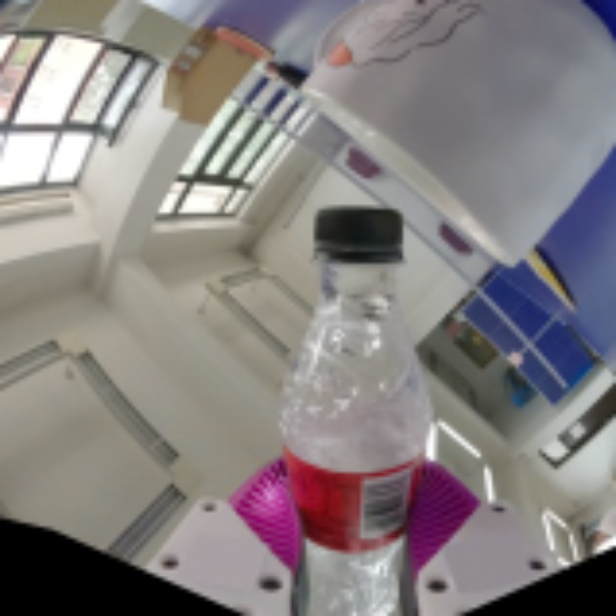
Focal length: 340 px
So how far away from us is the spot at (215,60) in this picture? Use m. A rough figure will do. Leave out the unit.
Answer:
0.7
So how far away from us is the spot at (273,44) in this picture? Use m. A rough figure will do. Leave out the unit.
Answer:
0.5
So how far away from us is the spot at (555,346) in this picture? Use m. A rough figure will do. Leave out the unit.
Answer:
5.2
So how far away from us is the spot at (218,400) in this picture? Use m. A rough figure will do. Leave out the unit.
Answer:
3.3
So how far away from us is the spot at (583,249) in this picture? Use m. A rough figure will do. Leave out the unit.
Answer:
0.3
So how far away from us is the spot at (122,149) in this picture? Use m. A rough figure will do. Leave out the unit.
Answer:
2.9
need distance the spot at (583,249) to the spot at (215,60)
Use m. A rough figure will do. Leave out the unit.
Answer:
0.9
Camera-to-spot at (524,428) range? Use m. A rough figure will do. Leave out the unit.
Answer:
6.3
